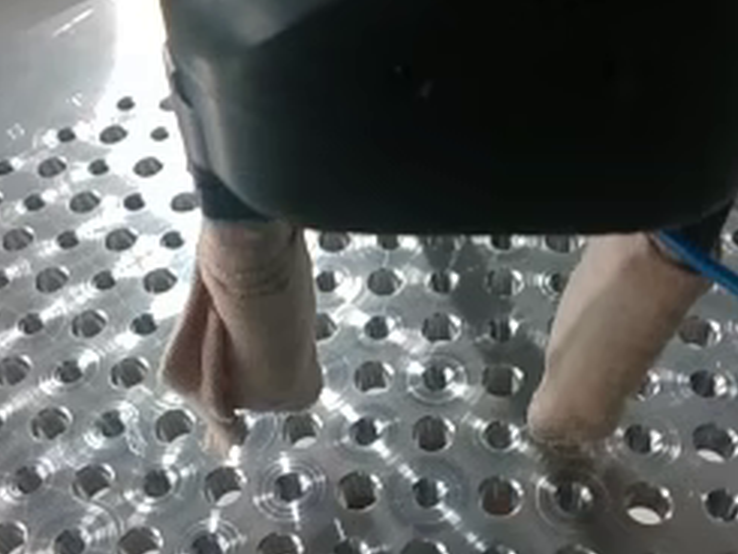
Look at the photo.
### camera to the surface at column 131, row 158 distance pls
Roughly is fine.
26 centimetres

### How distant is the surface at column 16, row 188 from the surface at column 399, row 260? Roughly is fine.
11 centimetres

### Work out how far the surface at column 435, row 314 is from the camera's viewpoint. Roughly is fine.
21 centimetres

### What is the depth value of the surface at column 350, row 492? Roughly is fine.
19 centimetres

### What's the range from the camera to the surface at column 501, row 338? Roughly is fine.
21 centimetres

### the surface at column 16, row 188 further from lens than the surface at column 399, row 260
yes

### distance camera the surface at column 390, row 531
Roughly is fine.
18 centimetres

